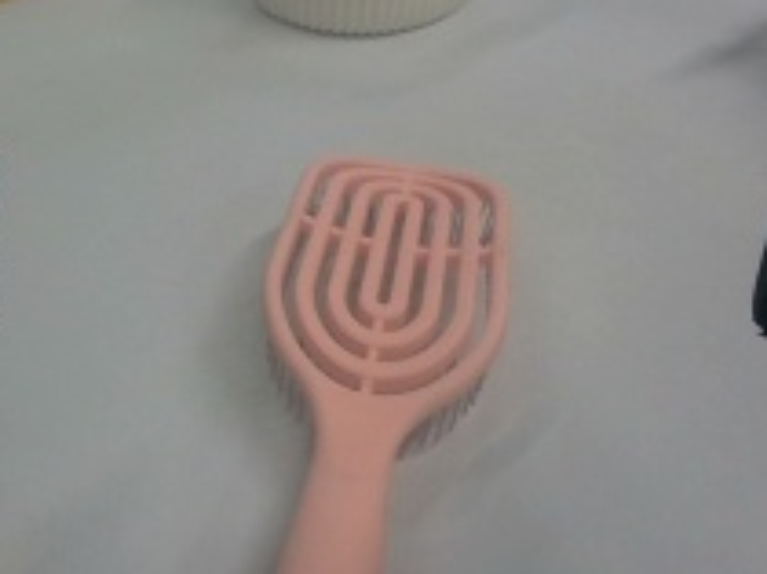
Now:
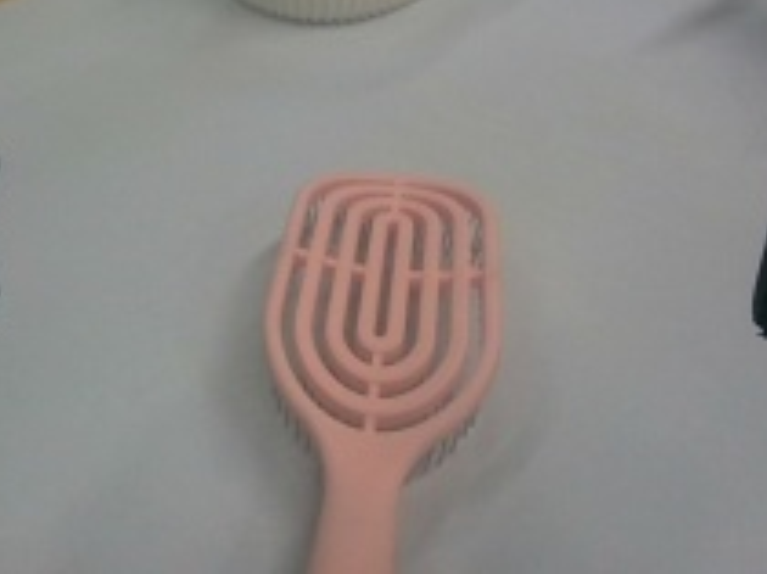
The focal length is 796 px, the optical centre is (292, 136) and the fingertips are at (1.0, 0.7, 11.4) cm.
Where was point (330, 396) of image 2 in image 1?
[329, 359]
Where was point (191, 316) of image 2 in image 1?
[190, 290]
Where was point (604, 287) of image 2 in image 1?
[615, 290]
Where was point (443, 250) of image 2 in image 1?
[453, 229]
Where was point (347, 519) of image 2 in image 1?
[338, 476]
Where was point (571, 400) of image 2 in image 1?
[577, 393]
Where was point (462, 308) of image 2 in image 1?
[468, 283]
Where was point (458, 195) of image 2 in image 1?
[470, 183]
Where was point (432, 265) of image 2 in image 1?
[441, 242]
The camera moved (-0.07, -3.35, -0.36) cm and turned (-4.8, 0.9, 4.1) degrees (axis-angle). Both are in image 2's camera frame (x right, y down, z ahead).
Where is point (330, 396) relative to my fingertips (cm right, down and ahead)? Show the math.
In image 1: (329, 359)
Lens distortion: small
Corrected for the turn = (329, 359) rotated by (4.8, -0.9, -4.1) degrees = (329, 286)
Disparity in y = 286 - 396 = -110 px
Pixels from centre = 286 - 136 = 150 px
Depth = (focal length × move down - pixels from centre × move ahead) / disparity = (796 × (-3.35) - 150 × (-0.36)) / (-110) = (-2666.6 - (-54)) / (-110) = -2612.6 / (-110) = 23.8 cm
Right of the camera = (x - centre x) × depth / focal length = (330 - 292) × 23.8 / 796 = 1.1 cm
Down from the camera = (y - centre y) × depth / focal length = (396 - 136) × 23.8 / 796 = 7.8 cm
From the fingertips = (right, down, depth) - fingertips = (1.1, 7.8, 23.8) - (1.0, 0.7, 11.4) = (0.1, 7.1, 12.4) cm
Between the fingers? no
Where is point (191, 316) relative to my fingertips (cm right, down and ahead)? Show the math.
In image 1: (190, 290)
Lens distortion: small
Corrected for the turn = (190, 290) rotated by (4.8, -0.9, -4.1) degrees = (187, 229)
Disparity in y = 229 - 316 = -87 px
Pixels from centre = 229 - 136 = 93 px
Depth = (focal length × move down - pixels from centre × move ahead) / disparity = (796 × (-3.35) - 93 × (-0.36)) / (-87) = (-2666.6 - (-33.48)) / (-87) = -2633.12 / (-87) = 30.3 cm
Right of the camera = (x - centre x) × depth / focal length = (191 - 292) × 30.3 / 796 = -3.8 cm
Down from the camera = (y - centre y) × depth / focal length = (316 - 136) × 30.3 / 796 = 6.9 cm
From the fingertips = (right, down, depth) - fingertips = (-3.8, 6.9, 30.3) - (1.0, 0.7, 11.4) = (-4.8, 6.2, 18.9) cm
Between the fingers? no
